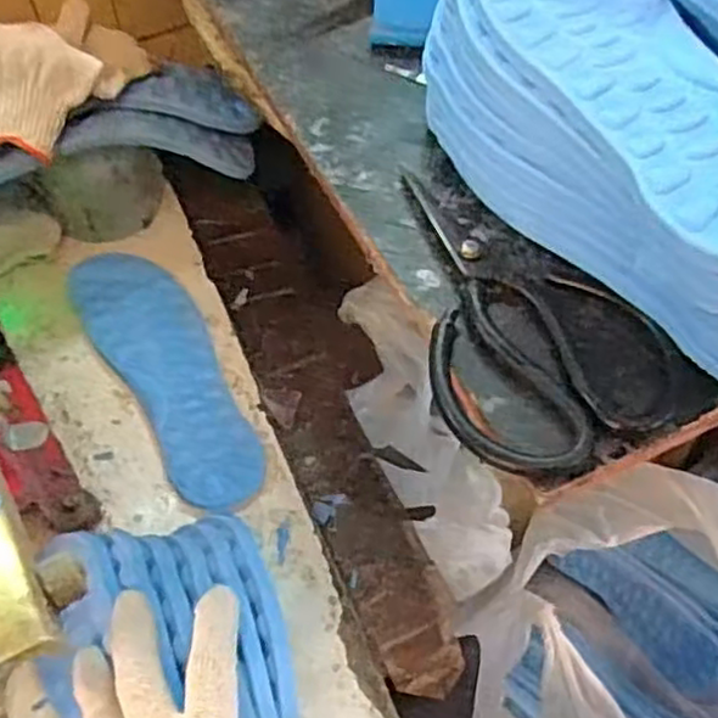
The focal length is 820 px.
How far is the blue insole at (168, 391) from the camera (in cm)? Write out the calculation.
Endpoints: (102, 254), (245, 506)
Real size ≈ 20.8 cm
Size in the image = √((245 − 102)² + (506 − 254)²) = 290 px
Distance = focal length × real size ÷ size in the image = 820 × 20.8 ÷ 290 = 58.8 cm
